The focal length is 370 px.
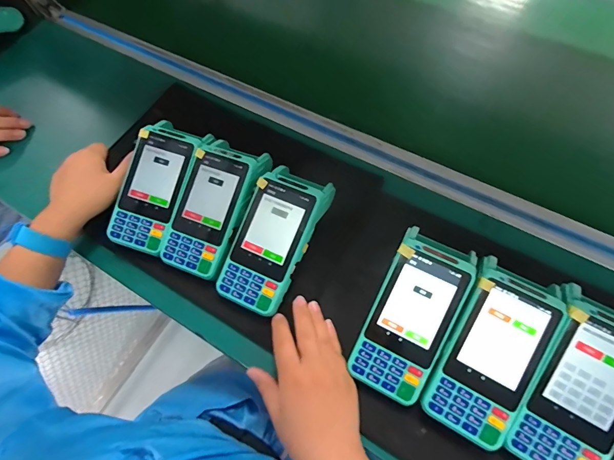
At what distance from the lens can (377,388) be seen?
1.165 ft

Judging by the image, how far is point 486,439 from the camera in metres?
0.324

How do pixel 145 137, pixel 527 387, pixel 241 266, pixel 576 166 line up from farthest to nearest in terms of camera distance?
pixel 576 166 > pixel 145 137 > pixel 241 266 > pixel 527 387

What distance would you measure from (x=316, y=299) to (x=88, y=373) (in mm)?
793

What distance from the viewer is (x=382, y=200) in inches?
18.05

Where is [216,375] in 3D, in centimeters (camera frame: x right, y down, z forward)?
(-13.3, 21.2, 53.2)

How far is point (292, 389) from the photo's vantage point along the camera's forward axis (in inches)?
13.50

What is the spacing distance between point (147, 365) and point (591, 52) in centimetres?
140.5

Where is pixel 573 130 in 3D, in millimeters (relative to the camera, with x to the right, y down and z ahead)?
(646, -241, 898)

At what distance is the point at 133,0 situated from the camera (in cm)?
90.1

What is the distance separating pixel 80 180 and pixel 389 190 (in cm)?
38.2

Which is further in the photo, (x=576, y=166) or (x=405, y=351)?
(x=576, y=166)

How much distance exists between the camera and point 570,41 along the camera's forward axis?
853mm

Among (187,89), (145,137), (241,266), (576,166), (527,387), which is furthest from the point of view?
(576,166)

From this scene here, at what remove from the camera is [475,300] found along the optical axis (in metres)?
0.346

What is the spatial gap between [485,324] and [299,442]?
0.660 feet

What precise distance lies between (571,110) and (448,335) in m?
0.841

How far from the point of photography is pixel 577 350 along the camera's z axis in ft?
1.074

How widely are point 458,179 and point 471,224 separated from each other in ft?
0.218

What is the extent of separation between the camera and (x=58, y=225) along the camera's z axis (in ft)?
1.427

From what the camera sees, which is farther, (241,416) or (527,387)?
(241,416)

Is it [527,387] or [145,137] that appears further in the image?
[145,137]

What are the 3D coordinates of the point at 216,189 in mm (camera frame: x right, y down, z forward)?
(-106, -47, 425)
